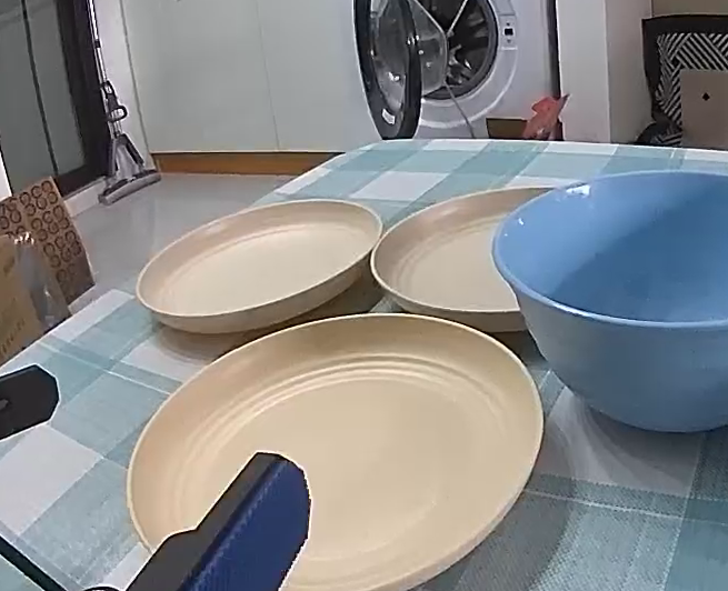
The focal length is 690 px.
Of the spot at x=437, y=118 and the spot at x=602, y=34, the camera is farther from the spot at x=437, y=118.
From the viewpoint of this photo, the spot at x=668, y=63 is 1.87 metres away.
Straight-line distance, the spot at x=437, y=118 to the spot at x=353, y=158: 1.08 metres.
